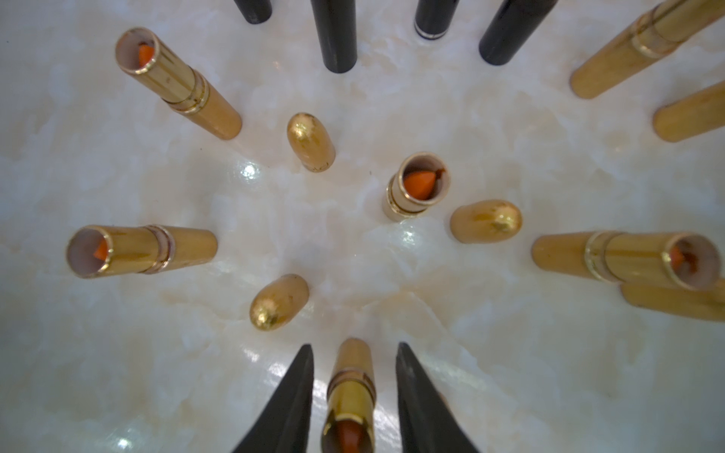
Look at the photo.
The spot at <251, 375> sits 13.2 centimeters from the camera.
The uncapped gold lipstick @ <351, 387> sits 8.8 centimeters from the camera.
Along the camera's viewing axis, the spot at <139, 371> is 13.4 centimeters out.
